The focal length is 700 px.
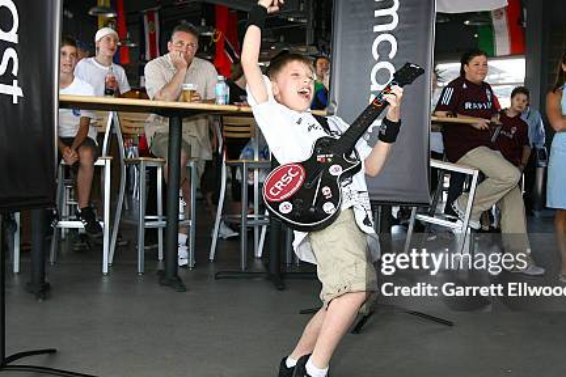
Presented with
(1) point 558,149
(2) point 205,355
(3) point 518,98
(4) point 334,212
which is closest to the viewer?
(4) point 334,212

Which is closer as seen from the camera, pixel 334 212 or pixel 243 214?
pixel 334 212

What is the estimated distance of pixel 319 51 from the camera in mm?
13230

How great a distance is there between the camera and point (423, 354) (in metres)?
2.77

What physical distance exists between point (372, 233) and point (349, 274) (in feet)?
0.62

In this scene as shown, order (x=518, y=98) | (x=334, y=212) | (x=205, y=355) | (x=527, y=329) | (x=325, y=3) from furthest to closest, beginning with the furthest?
1. (x=325, y=3)
2. (x=518, y=98)
3. (x=527, y=329)
4. (x=205, y=355)
5. (x=334, y=212)

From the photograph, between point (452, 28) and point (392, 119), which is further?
point (452, 28)

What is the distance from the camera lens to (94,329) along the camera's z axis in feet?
9.94

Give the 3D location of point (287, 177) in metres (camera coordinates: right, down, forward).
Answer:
(0.01, -0.03, 2.12)

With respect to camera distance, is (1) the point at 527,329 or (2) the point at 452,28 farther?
(2) the point at 452,28

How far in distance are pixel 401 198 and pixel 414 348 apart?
25.8 inches

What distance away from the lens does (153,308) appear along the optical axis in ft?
11.3

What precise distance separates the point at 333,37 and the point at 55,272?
237 centimetres

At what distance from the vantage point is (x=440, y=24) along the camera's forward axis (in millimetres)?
15454

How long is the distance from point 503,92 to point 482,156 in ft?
35.6

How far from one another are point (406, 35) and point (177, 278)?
6.16ft

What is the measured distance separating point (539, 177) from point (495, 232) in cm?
366

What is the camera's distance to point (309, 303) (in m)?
3.65

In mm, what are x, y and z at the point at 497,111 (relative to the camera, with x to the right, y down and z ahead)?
(1458, -522, 4772)

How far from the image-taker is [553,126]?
14.0ft

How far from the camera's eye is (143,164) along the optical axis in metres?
4.55

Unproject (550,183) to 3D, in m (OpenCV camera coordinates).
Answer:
(1.65, -0.03, 4.32)

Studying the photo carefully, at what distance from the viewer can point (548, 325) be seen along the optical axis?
130 inches
